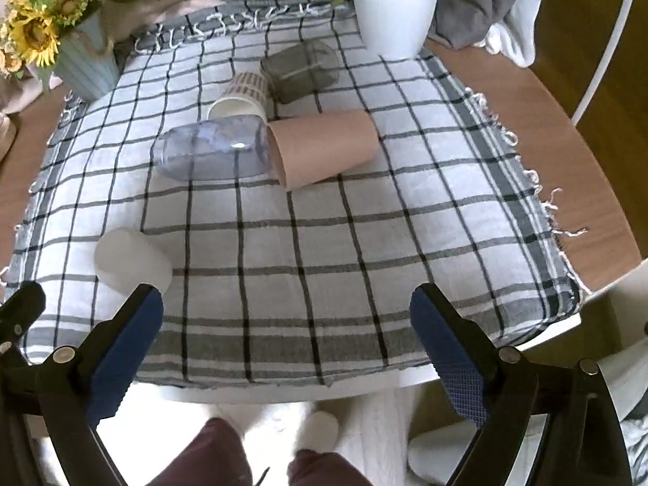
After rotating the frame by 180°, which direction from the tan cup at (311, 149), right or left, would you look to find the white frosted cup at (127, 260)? right
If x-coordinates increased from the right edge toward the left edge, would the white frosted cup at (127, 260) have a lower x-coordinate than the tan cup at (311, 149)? no
